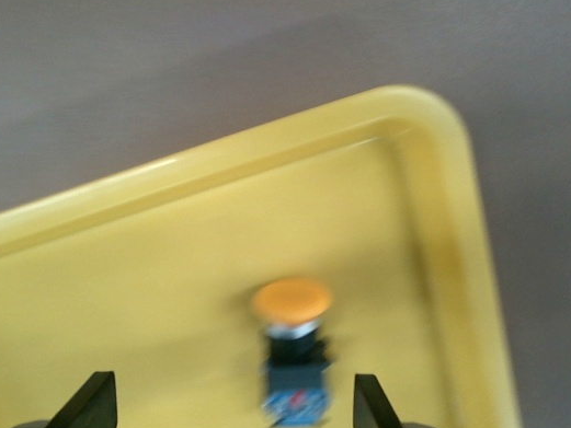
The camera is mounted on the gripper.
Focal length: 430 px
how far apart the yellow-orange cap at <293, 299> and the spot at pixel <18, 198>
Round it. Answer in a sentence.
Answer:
That's roughly 16 cm.
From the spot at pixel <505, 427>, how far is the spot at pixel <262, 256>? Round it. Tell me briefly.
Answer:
17 cm
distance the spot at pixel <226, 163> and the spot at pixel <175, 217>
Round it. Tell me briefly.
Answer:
Estimated: 5 cm.
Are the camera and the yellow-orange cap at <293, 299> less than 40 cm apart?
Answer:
yes
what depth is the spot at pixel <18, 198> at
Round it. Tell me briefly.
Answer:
Somewhere near 22 cm.
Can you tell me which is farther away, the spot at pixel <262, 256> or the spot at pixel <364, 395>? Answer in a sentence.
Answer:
The spot at pixel <262, 256> is deeper.
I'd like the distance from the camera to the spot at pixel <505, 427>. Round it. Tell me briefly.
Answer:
Maybe 24 cm.
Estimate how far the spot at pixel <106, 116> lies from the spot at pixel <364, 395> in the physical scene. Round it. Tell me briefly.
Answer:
roughly 18 cm
